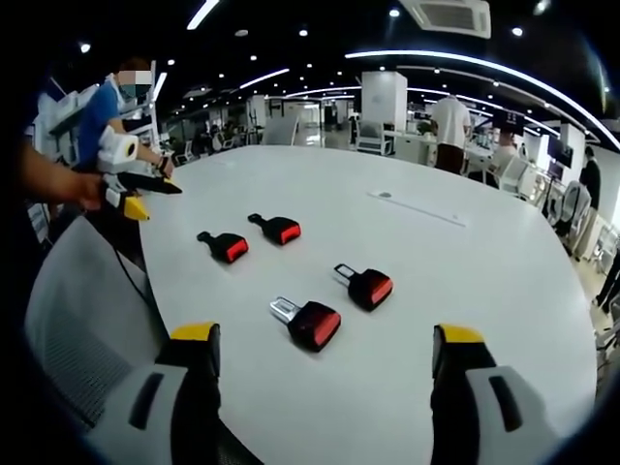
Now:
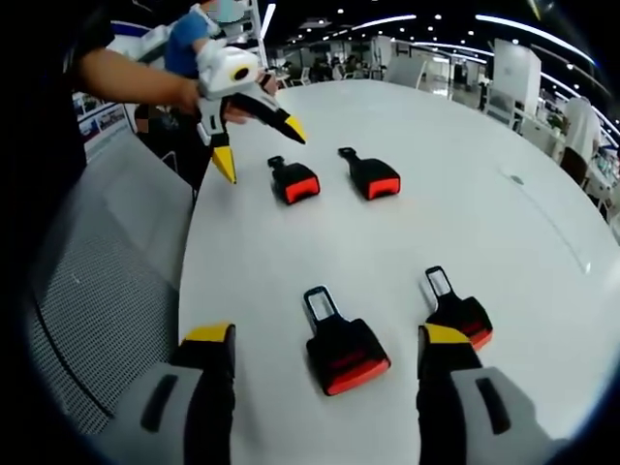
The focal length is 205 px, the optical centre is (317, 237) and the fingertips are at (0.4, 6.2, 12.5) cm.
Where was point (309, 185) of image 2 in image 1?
[241, 245]
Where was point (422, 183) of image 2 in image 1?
[316, 221]
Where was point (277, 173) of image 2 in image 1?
[212, 244]
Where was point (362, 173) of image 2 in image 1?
[272, 229]
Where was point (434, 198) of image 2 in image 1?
[325, 229]
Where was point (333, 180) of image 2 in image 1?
[253, 239]
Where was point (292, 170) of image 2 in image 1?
[222, 240]
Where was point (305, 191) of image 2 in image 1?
[239, 250]
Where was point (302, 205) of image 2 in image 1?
[239, 261]
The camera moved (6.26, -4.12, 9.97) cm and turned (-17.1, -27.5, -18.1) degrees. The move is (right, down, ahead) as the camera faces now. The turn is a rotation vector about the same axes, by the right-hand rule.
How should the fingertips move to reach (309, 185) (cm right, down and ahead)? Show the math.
In image 1: (241, 245)
Lens distortion: too large to triangulate
Depth ≈ 25.0 cm
Right of the camera = (x − centre x) × depth ÷ focal length = (309 − 317) × 25.0 ÷ 205 = -1.0 cm
Down from the camera = (y − centre y) × depth ÷ focal length = (185 − 237) × 25.0 ÷ 205 = -6.3 cm
Offset = (right, down, depth) − fingertips = (-1.0, -6.3, 25.0) − (0.4, 6.2, 12.5) = (-1.4, -12.5, 12.5) cm
Between the fingers? no
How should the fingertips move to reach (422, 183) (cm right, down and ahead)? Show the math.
In image 1: (316, 221)
Lens distortion: too large to triangulate
Depth ≈ 26.9 cm
Right of the camera ≈ 15.6 cm
Down from the camera ≈ -7.9 cm
Offset = (right, down, depth) − fingertips = (15.6, -7.9, 26.9) − (0.4, 6.2, 12.5) = (15.2, -14.1, 14.4) cm
Between the fingers? no
